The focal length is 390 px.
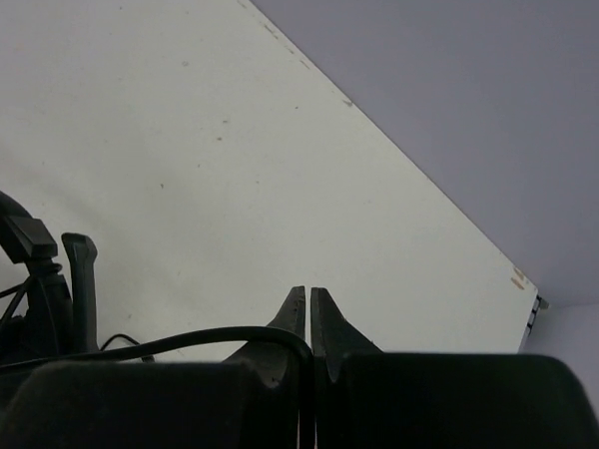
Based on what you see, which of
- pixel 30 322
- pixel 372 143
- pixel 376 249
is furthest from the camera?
pixel 372 143

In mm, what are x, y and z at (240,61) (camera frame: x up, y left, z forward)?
(220, 80, 532)

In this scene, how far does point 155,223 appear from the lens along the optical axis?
0.425m

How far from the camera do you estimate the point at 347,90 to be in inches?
23.05

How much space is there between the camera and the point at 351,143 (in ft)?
1.876

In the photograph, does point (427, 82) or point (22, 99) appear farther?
point (427, 82)

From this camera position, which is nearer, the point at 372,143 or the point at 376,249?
the point at 376,249

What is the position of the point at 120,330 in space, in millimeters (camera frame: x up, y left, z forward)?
(-103, 174, 382)

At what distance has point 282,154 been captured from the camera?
51.7 centimetres

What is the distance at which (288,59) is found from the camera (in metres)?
0.567

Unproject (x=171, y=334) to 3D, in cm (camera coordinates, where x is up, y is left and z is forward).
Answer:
(-11.2, 13.1, 40.0)

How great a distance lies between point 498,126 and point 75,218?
0.504 m

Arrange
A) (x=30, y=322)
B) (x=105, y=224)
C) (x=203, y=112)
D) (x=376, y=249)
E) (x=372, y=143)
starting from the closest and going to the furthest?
(x=30, y=322) < (x=105, y=224) < (x=203, y=112) < (x=376, y=249) < (x=372, y=143)

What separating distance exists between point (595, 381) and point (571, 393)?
649 mm

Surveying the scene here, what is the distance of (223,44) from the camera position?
52.9 cm

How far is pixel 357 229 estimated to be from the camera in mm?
533

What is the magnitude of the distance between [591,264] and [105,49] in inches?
27.98

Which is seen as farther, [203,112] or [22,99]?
[203,112]

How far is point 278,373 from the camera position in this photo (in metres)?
0.067

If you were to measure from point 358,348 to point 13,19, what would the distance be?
1.734 ft

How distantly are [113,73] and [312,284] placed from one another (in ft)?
1.114

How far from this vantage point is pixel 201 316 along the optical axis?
1.369 feet

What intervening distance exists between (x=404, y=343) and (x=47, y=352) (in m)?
0.419
